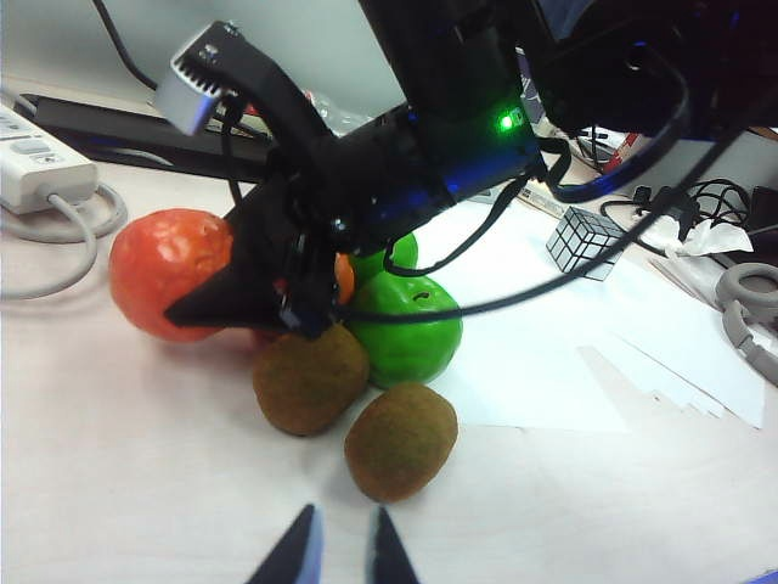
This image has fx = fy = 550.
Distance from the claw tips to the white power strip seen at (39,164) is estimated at 14.9 in.
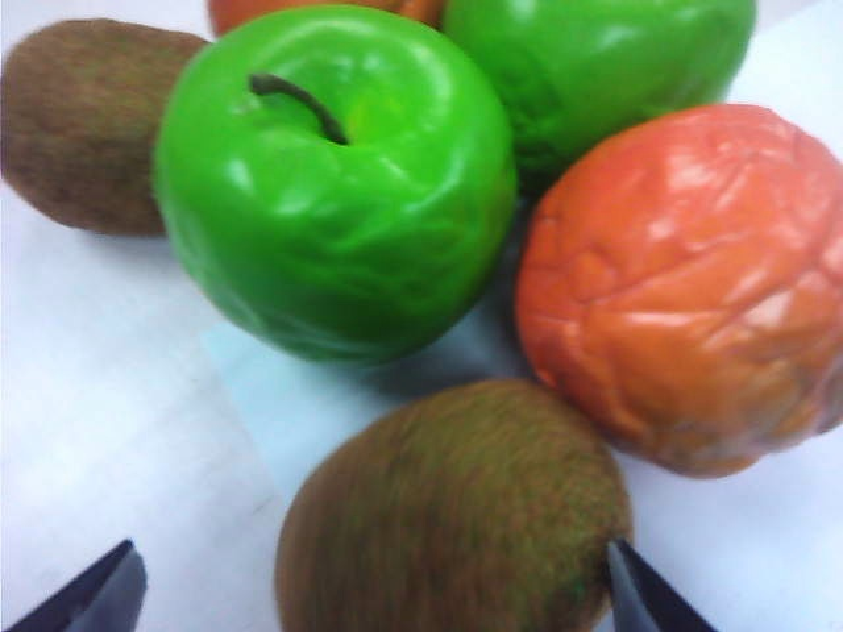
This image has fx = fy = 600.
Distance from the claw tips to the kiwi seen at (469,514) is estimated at 0.7 in.
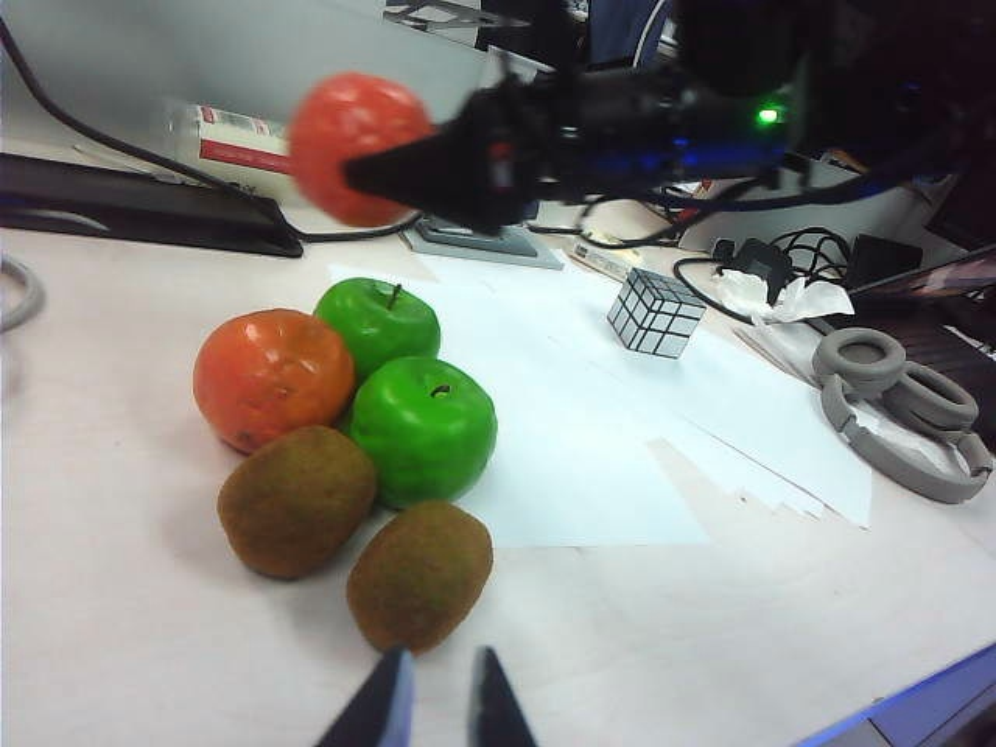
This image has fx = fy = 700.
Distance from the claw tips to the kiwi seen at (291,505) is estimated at 8.7 in.
